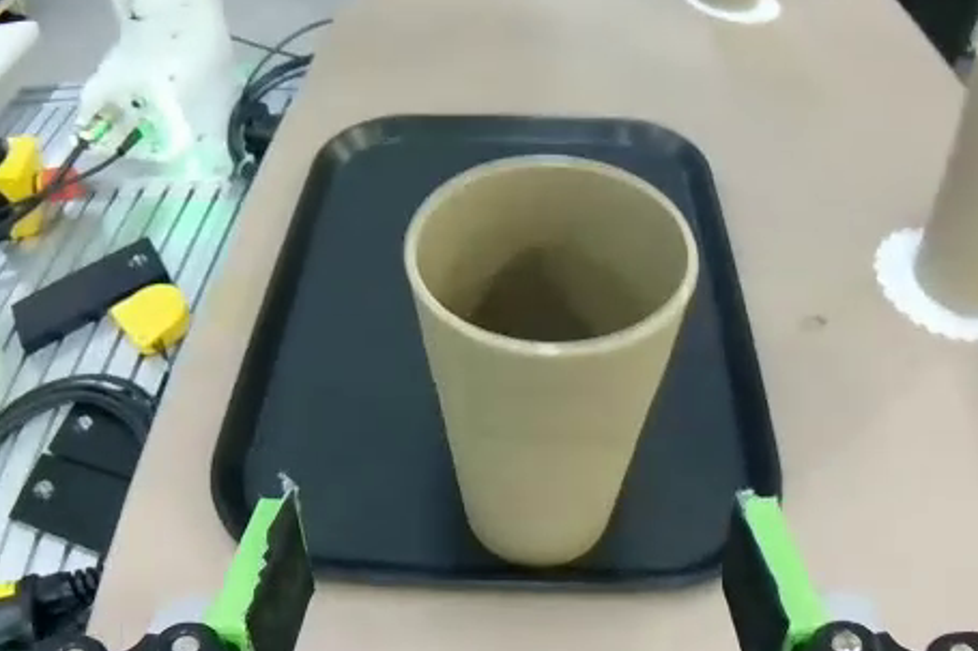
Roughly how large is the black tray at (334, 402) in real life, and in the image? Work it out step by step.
Physical span ≈ 26.1 cm
Edges: (250, 346), (753, 354)
Span in the image = sqrt((753 - 250)^2 + (354 - 346)^2) = 503 px
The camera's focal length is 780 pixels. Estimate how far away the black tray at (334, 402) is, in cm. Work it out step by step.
Depth = focal length * physical span / span in the image = 780 * 26.1 / 503 = 40.5 cm
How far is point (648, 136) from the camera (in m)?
0.531
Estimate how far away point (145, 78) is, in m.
0.699
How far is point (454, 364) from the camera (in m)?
0.220
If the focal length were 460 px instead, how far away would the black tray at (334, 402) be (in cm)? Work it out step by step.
Depth = focal length * physical span / span in the image = 460 * 26.1 / 503 = 23.9 cm
